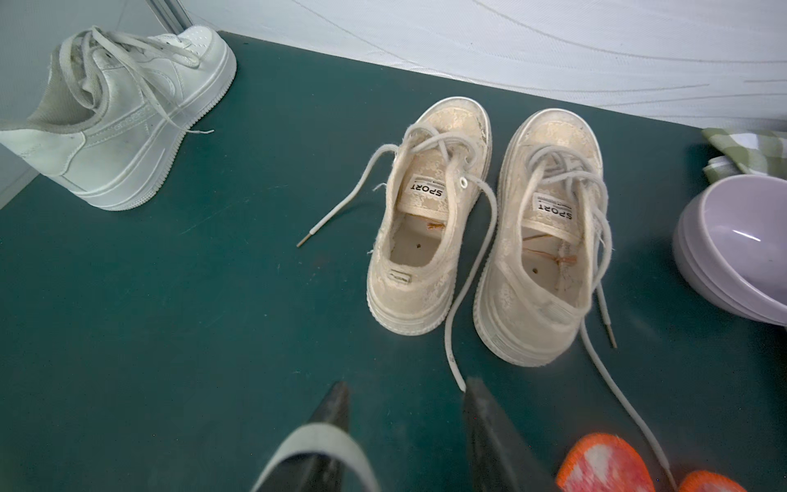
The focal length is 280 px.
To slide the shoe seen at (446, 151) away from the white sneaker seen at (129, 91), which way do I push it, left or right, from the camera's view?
Right
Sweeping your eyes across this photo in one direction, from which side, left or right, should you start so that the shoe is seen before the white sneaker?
Right
